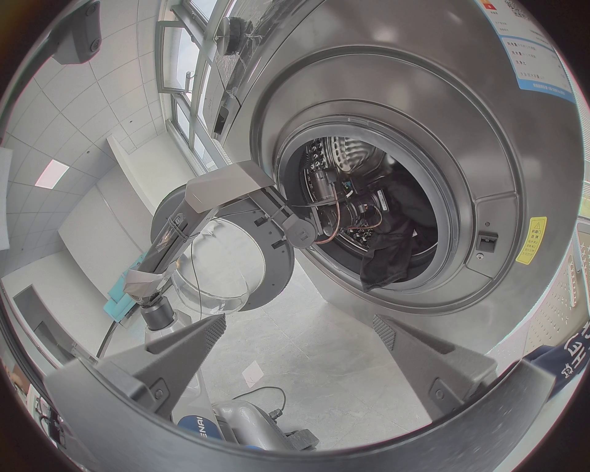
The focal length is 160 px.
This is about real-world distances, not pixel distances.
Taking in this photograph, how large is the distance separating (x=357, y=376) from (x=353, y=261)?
1.268 ft

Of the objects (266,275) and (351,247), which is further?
(266,275)

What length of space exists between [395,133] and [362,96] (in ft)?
0.147

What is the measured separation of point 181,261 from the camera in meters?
0.383

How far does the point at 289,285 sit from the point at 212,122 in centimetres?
82.8

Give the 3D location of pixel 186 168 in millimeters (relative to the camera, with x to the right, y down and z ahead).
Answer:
(-2581, -1592, 3158)

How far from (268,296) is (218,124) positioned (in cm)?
49.7

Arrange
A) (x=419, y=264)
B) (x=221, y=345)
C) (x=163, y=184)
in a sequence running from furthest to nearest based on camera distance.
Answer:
(x=163, y=184), (x=221, y=345), (x=419, y=264)

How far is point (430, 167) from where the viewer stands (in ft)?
0.356

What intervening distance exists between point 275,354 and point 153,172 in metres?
4.224

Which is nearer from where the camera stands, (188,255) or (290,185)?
(290,185)

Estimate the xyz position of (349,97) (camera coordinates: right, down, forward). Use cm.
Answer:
(5.1, -13.0, 11.7)

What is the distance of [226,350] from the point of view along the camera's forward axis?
693mm

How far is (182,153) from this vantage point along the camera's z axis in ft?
9.935

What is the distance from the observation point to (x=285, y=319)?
2.338ft

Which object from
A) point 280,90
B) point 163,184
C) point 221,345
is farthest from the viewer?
point 163,184

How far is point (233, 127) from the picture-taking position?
0.883 ft

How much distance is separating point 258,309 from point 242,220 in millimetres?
670

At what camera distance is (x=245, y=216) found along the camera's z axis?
0.371 m

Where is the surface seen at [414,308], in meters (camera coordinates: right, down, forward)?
(0.227, 0.138, 0.244)

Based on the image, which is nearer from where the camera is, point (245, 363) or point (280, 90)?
point (280, 90)

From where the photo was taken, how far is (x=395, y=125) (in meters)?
0.108

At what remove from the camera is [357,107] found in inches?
4.70
